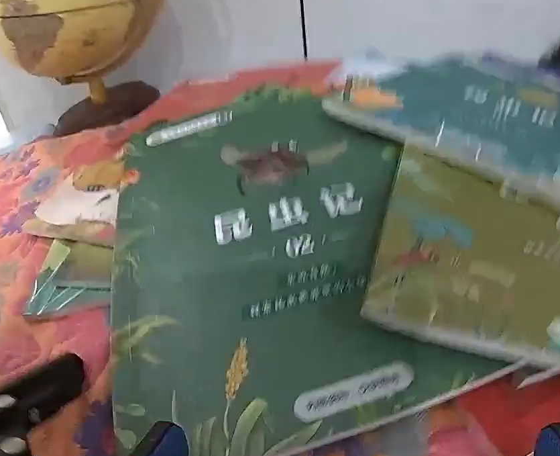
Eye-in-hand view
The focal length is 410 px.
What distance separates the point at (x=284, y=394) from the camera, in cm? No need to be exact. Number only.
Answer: 13
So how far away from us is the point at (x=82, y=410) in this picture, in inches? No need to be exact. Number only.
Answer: 6
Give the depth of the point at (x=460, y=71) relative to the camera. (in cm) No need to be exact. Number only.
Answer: 31
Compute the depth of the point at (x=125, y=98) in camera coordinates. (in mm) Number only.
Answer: 444
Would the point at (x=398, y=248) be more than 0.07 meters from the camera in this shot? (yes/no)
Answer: yes
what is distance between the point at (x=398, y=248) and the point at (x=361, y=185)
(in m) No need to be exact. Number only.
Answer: 0.06
